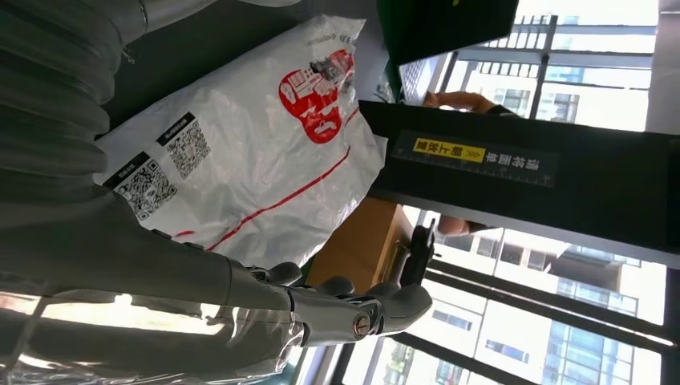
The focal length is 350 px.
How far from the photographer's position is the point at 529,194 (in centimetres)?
41.1

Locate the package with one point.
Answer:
[240, 152]

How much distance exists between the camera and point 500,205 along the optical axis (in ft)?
1.367

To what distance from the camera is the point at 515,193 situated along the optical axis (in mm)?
416

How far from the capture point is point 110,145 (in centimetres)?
22.8

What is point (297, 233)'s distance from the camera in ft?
1.051

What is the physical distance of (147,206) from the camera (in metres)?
0.237

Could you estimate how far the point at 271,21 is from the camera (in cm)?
33.4

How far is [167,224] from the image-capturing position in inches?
9.96
